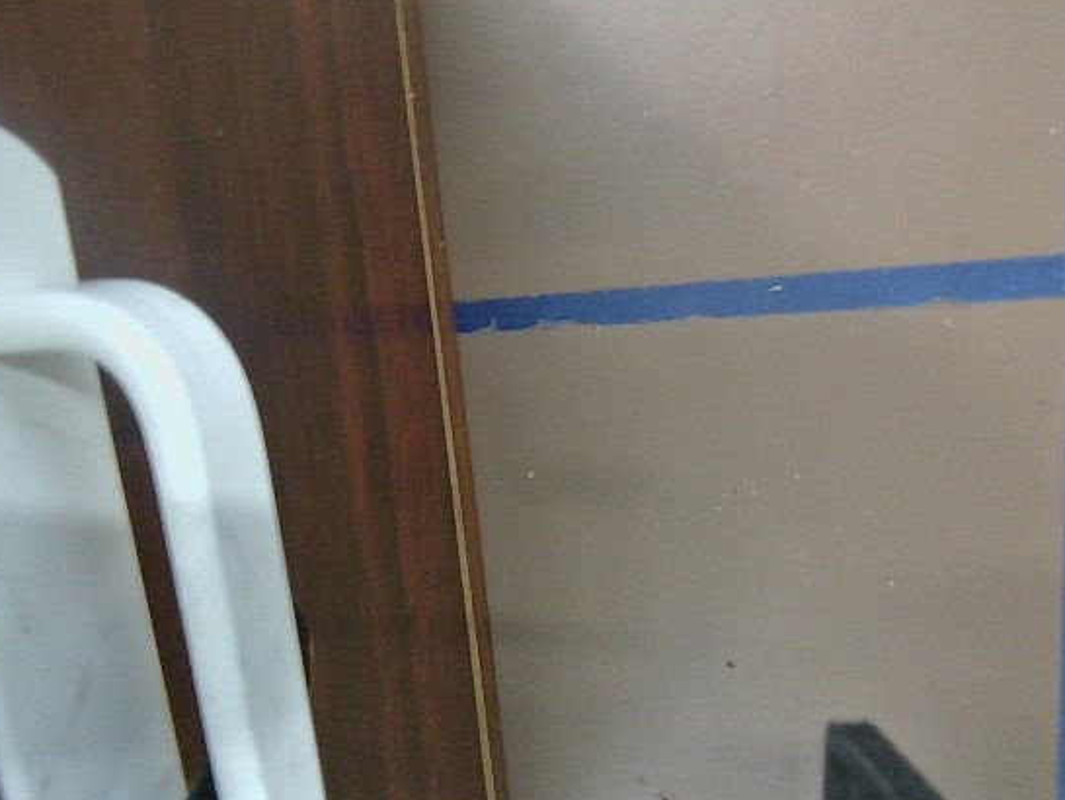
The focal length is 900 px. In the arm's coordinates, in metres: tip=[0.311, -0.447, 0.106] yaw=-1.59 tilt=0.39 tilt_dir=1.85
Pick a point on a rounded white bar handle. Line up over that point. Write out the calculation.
Rounded white bar handle: pixel (180, 535)
Where the gripper would land: (659, 545)
Gap right in the image ~ -0.031 m
Gap up in the image ~ 0.053 m
Image right, in the arm's axes = (cos(yaw), sin(yaw)) = (cos(-1.59), sin(-1.59)) = (-0.019, -1.000)
Image up, in the arm's axes = (-sin(yaw), cos(yaw)) = (1.000, -0.019)
Move = gap right * image right + gap up * image up = -0.031 * (-0.019, -1.000) + 0.053 * (1.000, -0.019) = (0.054, 0.030) m
Target = tip + move = (0.311, -0.447) + (0.054, 0.030) = (0.365, -0.417) m
Distance to move = sqrt(0.054**2 + 0.030**2) = 0.062 m
Lined up before moving (within 0.02 m)? 0.062 >= 0.02, so no
